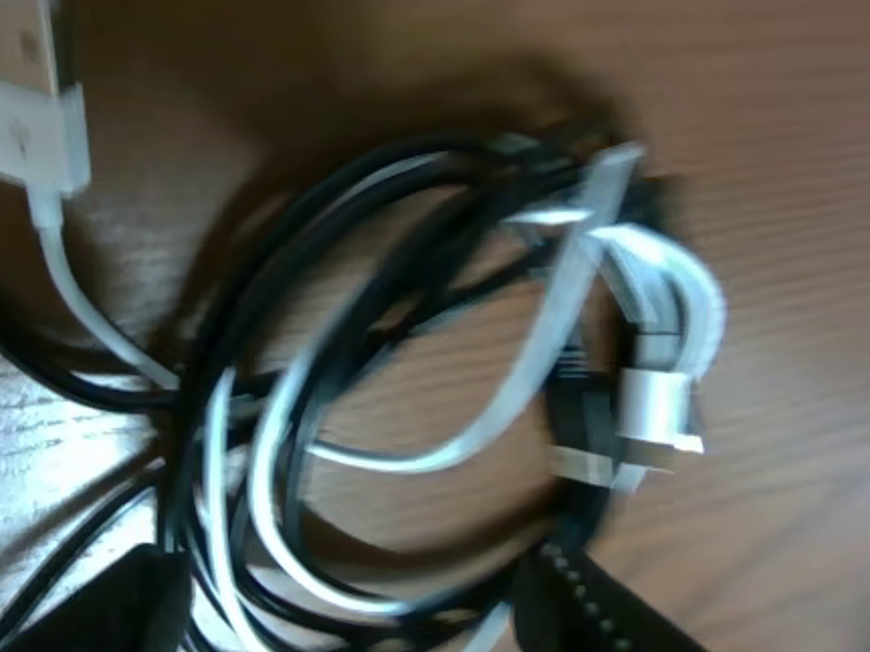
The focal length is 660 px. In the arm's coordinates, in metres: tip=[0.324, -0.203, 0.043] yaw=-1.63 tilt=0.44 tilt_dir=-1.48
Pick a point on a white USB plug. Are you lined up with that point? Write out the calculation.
White USB plug: pixel (25, 89)
Spot straight below the gripper: (269, 459)
Error right in the image: about -0.032 m
Error up in the image: about 0.066 m
Image right, in the arm's axes = (cos(yaw), sin(yaw)) = (cos(-1.63), sin(-1.63)) = (-0.059, -0.998)
Image up, in the arm's axes = (-sin(yaw), cos(yaw)) = (0.998, -0.059)
Move = error right * image right + error up * image up = -0.032 * (-0.059, -0.998) + 0.066 * (0.998, -0.059) = (0.068, 0.028) m
Goal = tip + move = (0.324, -0.203) + (0.068, 0.028) = (0.392, -0.175) m
Length of the move = sqrt(0.068^2 + 0.028^2) = 0.074 m
Lined up (within 0.02 m)? 0.074 >= 0.02, so no
